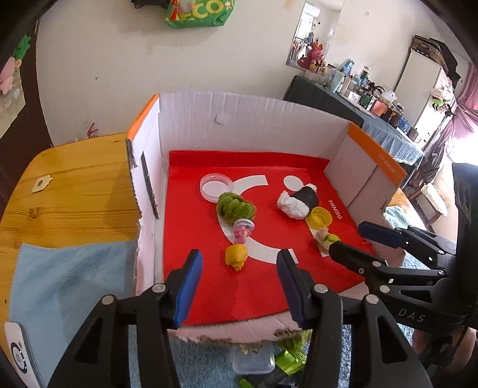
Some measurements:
Edge to edge, the green woolly toy at column 231, row 206 spans 4.1 centimeters.
The camera sees the black-and-white plush roll at a depth of 21.2 centimeters.
